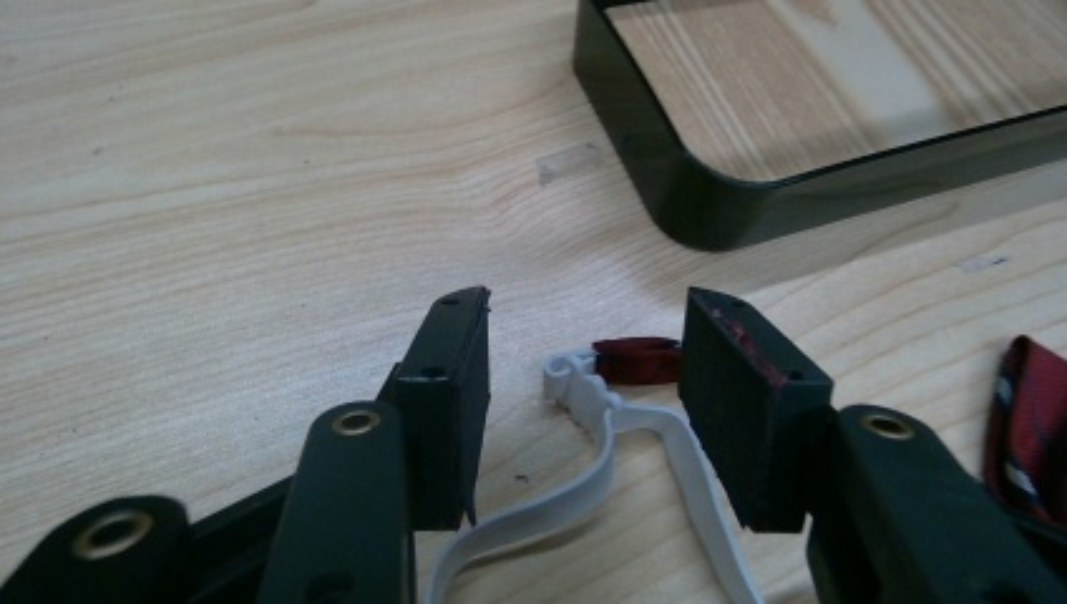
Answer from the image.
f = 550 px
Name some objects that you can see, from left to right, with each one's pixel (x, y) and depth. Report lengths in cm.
- white plastic clip: [569, 378], 12.2 cm
- dark red fabric: [627, 361], 12.4 cm
- dark red fabric: [1025, 459], 12.7 cm

